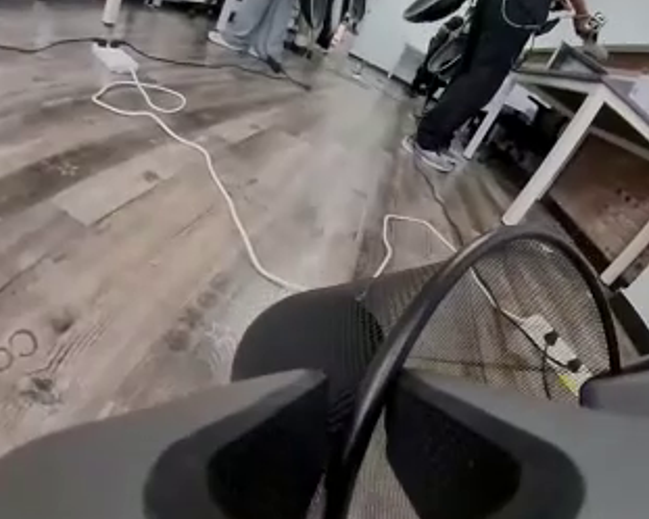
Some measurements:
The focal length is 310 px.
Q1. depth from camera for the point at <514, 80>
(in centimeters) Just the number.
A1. 171.8

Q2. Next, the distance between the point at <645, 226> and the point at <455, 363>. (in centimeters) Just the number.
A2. 149.7

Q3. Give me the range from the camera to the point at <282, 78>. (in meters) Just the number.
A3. 1.641

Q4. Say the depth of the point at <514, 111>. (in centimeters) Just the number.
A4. 218.5

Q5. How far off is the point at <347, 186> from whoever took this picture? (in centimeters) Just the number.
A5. 90.2

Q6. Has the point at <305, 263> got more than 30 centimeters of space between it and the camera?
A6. yes

